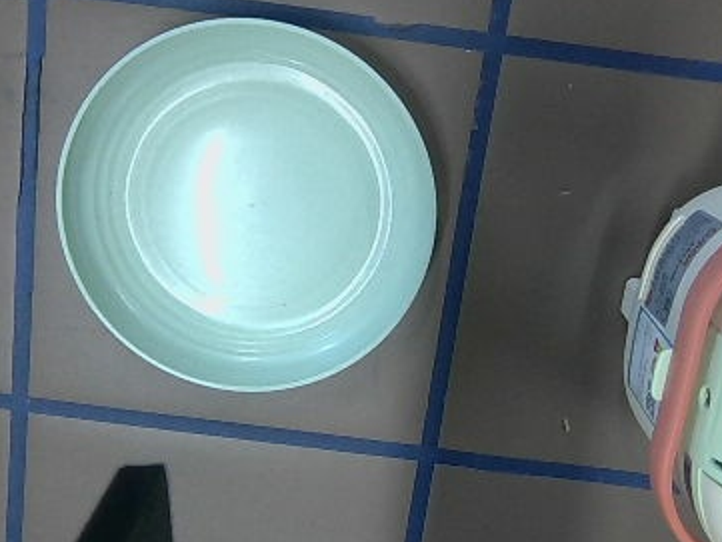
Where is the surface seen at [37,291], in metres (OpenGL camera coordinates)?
(-0.182, -0.011, -0.524)

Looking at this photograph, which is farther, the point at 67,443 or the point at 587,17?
the point at 67,443

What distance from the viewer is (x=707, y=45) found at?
488 millimetres

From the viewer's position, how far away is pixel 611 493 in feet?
1.767

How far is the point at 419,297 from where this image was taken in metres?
0.519

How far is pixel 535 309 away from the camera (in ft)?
1.698

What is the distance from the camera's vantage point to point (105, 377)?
53.3 centimetres

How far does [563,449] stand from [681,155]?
179mm

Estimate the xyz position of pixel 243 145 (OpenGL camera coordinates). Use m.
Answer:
(-0.064, 0.068, -0.502)

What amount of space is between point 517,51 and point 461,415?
0.206 meters

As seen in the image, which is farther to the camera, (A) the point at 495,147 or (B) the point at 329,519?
(B) the point at 329,519

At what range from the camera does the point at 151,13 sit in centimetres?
49.3

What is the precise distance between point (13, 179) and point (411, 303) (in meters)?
0.230

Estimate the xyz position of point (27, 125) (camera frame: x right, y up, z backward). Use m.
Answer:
(-0.182, 0.080, -0.506)

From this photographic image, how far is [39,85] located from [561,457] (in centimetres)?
35.8

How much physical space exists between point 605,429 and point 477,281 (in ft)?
0.375

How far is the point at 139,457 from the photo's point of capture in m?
0.541

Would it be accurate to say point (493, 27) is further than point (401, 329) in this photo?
No

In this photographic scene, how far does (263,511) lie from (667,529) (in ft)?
0.778

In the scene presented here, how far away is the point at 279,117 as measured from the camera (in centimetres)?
49.8

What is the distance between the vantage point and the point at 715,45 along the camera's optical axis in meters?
0.488
